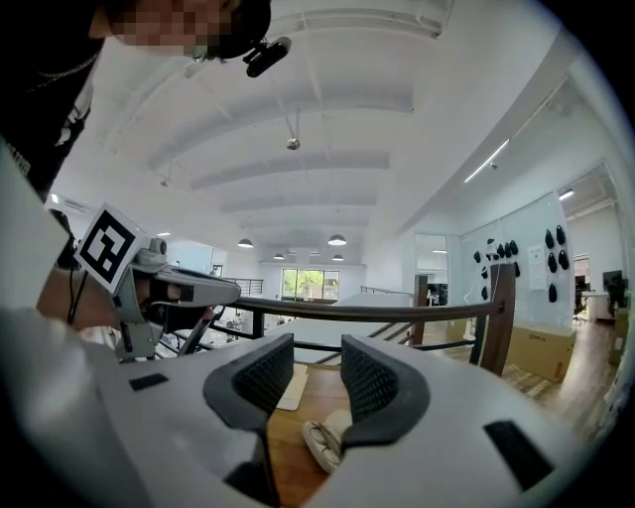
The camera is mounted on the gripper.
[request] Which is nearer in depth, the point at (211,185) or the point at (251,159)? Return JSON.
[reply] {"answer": "point at (251,159)"}
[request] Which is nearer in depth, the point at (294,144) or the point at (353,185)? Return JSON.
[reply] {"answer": "point at (294,144)"}
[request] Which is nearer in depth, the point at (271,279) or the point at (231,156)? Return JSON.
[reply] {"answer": "point at (231,156)"}
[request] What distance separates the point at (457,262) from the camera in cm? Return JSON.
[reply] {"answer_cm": 274}
